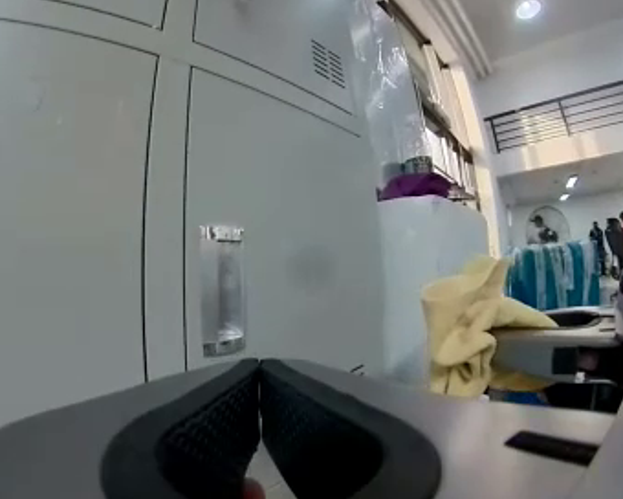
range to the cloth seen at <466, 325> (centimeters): 19.8
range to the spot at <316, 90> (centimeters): 32.7
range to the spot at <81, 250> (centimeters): 13.9
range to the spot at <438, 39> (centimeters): 425.3
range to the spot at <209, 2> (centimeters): 21.2
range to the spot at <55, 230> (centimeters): 12.7
